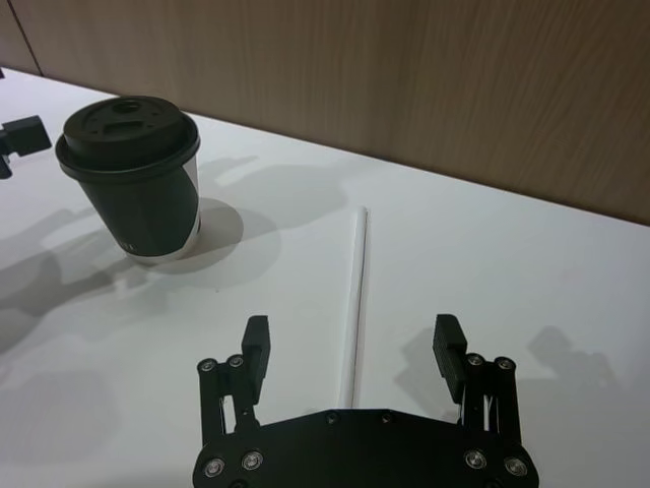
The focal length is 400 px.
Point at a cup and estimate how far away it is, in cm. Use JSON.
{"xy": [129, 147], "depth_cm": 22.6}
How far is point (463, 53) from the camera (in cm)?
30.4
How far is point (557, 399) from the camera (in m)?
0.242
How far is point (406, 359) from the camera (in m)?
0.255
